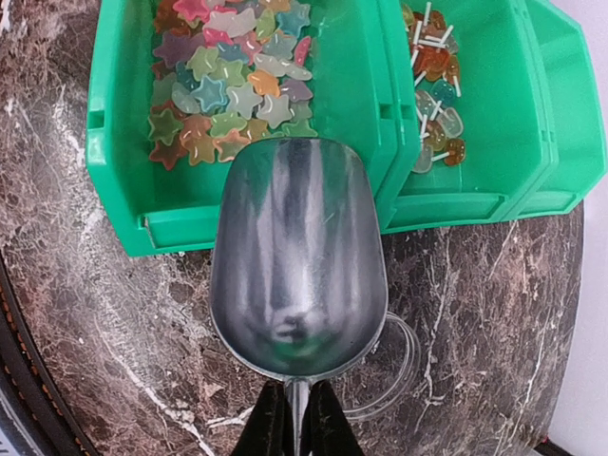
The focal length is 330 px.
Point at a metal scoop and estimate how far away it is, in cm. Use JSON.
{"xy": [300, 294], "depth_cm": 9.4}
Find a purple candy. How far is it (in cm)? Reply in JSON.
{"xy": [298, 92], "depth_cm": 18.4}
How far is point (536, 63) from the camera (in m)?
0.157
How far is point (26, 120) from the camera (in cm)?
16.3
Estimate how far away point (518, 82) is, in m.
0.165
